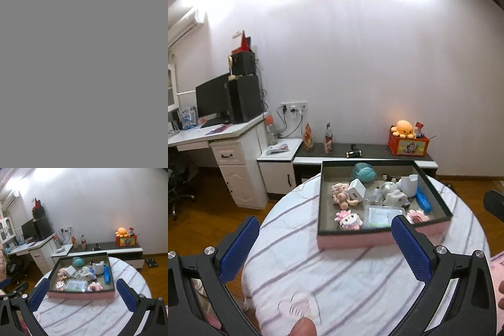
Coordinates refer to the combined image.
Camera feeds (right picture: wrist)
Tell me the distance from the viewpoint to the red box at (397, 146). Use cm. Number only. 123.9
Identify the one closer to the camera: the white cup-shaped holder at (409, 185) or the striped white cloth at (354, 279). striped white cloth
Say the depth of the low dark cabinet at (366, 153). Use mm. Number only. 1301
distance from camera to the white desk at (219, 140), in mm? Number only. 912
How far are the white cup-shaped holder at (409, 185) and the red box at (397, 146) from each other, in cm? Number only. 95.3
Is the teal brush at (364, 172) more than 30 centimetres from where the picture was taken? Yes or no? Yes
